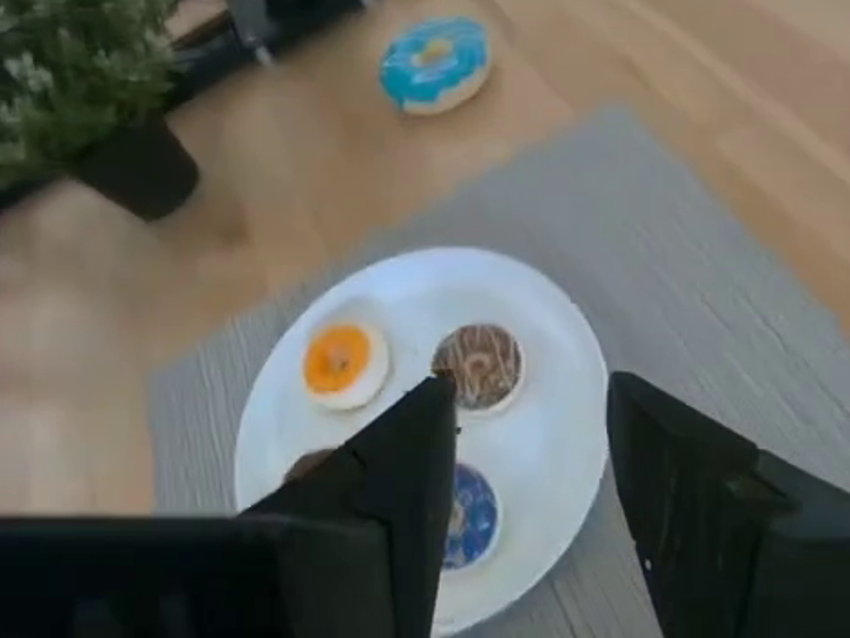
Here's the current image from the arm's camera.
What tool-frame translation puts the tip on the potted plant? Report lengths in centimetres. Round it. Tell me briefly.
Approximately 26 cm left, 7 cm up and 25 cm forward.

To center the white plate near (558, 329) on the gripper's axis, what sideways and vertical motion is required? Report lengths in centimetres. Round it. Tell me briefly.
Go 3 cm right and 6 cm down.

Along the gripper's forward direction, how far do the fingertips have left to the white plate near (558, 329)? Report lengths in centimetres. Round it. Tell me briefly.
Around 18 cm forward.

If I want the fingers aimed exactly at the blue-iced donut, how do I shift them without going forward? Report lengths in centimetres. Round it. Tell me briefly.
Go 5 cm left and 7 cm up.

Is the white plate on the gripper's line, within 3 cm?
No

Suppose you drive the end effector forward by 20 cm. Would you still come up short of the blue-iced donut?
Yes

